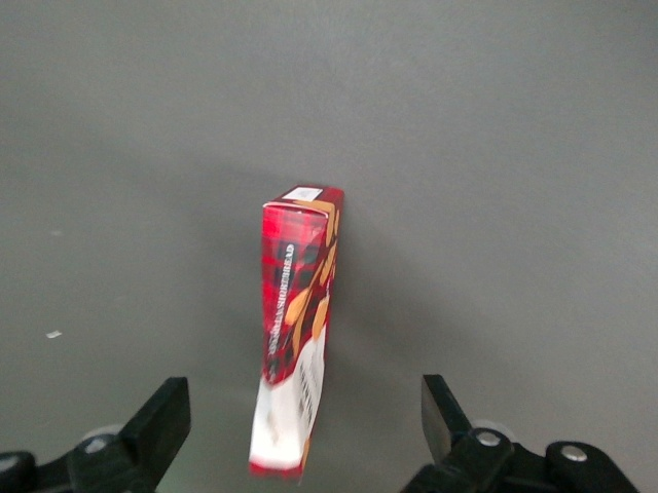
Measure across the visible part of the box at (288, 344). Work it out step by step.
Actual size ≈ 21.6 cm
Opposite edges: (274, 474), (305, 187)
Size in the image = √((305 − 274)² + (474 − 187)²) = 289 px
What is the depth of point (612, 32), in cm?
29.1
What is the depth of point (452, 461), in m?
0.093
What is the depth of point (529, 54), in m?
0.299
